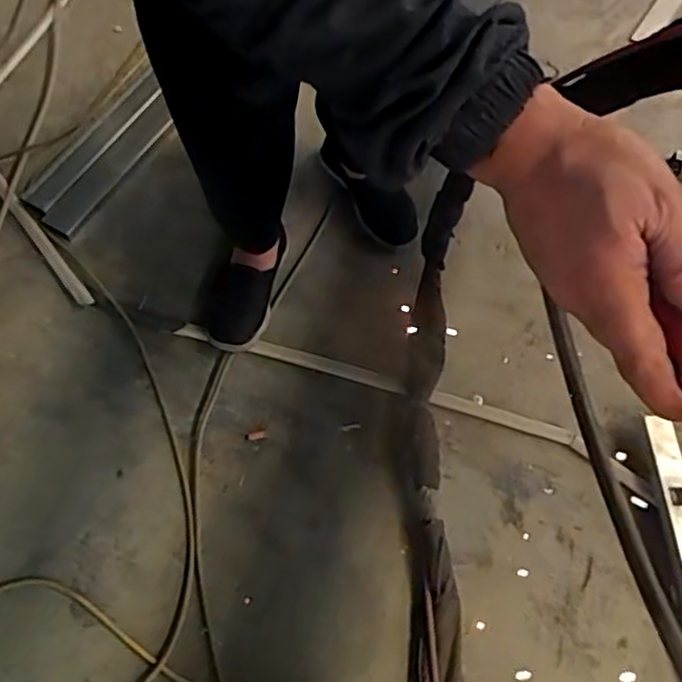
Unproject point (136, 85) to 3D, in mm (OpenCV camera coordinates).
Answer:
(-408, -509, 1268)

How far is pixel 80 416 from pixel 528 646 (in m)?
0.73

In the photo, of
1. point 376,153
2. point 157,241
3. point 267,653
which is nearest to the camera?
point 376,153

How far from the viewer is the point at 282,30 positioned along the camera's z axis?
334 mm

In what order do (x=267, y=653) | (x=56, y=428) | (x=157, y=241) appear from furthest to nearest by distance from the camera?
(x=157, y=241) > (x=56, y=428) > (x=267, y=653)

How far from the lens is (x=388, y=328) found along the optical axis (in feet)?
3.59

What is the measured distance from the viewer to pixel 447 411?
1.08 metres

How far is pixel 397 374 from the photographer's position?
106.1 cm

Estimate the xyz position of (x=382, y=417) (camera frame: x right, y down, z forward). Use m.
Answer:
(0.063, 0.117, 1.037)

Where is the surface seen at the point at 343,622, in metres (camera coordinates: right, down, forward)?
(0.002, 0.388, 0.937)

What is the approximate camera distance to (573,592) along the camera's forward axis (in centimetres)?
97.6

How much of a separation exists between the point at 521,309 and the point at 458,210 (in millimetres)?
222

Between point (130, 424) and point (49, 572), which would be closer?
point (49, 572)

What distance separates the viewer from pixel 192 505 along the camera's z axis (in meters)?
0.97

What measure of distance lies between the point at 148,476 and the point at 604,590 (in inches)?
26.86

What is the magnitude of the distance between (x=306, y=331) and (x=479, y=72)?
0.81m

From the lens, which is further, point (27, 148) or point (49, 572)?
point (27, 148)

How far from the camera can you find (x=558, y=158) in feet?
1.06

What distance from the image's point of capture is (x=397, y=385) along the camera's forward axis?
1.05m

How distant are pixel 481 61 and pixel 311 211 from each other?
88.6 centimetres

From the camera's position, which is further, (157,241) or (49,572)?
(157,241)

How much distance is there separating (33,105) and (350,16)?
1.15m

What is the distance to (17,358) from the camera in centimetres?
104.5
